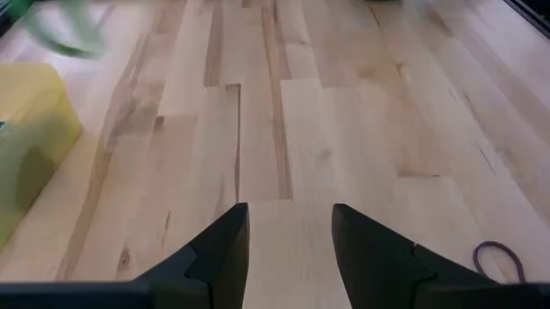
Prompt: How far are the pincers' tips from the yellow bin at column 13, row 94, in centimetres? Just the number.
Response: 33.4

